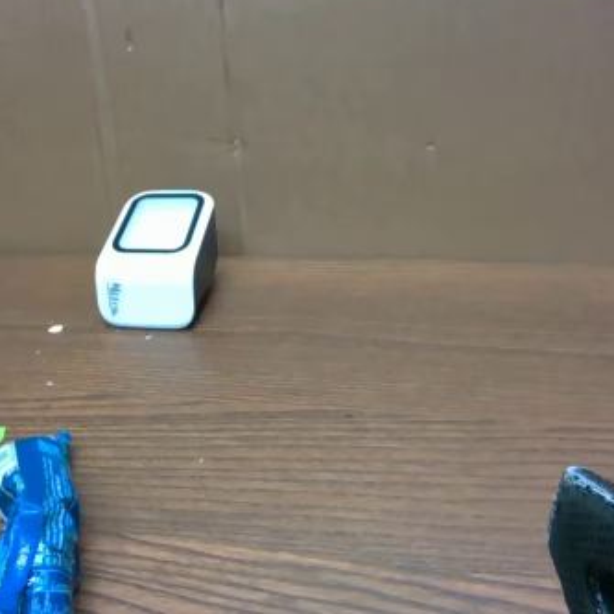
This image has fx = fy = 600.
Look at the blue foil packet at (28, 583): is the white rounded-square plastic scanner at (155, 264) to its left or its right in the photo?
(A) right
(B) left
A
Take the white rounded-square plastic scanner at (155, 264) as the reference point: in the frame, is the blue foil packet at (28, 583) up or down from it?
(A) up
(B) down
B
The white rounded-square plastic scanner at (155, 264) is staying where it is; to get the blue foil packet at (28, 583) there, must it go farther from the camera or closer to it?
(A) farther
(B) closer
A
